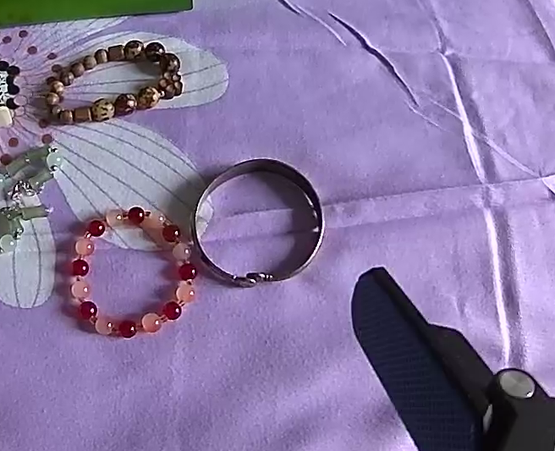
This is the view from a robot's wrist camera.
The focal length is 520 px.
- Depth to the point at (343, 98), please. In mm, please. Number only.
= 278
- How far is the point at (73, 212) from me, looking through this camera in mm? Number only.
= 232
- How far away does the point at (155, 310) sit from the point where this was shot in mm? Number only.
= 220
